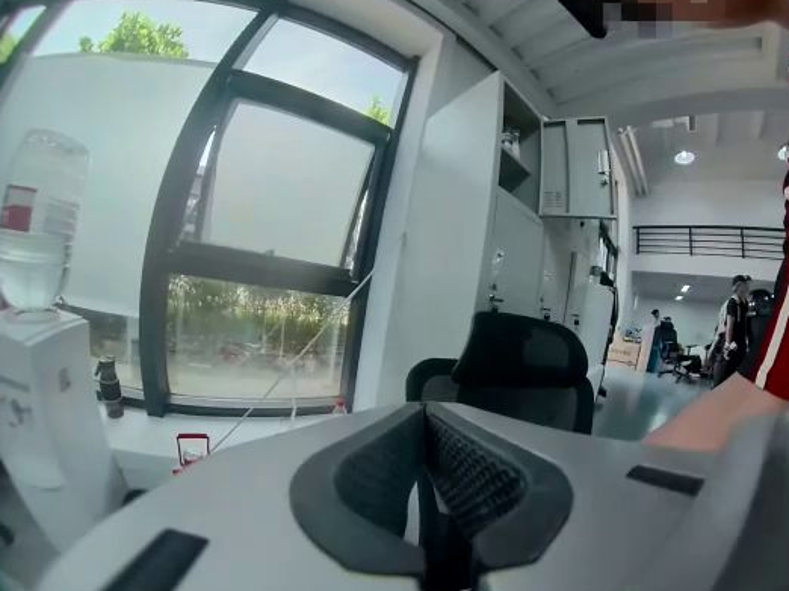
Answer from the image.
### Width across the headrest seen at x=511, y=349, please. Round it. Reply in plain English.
It's about 17 cm across.

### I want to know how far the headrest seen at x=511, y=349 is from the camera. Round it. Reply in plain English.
I'd estimate 50 cm.

